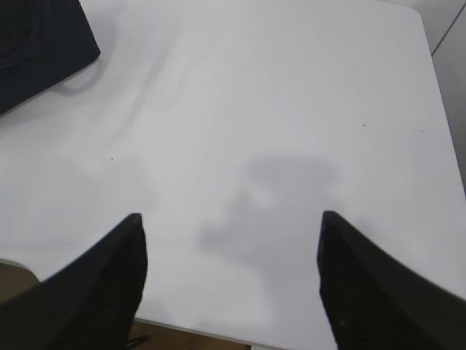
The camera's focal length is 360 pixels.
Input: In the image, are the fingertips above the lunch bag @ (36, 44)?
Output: no
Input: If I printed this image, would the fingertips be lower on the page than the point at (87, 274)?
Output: no
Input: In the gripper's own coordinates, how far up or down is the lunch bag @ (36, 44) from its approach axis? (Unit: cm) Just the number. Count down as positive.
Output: -2.9
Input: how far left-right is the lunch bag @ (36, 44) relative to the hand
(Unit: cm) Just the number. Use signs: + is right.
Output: -19.8
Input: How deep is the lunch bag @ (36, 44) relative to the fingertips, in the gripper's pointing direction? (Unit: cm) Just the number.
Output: 30.0
